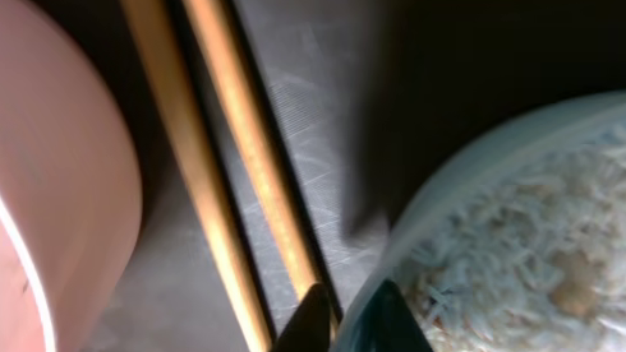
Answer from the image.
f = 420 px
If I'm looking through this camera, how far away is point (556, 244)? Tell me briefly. About 0.088 m.
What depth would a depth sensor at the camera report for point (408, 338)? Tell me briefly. Roughly 0.068 m from the viewpoint.
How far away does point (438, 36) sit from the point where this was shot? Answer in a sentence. I'd say 0.086 m.
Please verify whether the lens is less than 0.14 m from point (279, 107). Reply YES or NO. YES
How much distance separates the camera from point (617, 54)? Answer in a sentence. I'd estimate 0.080 m.
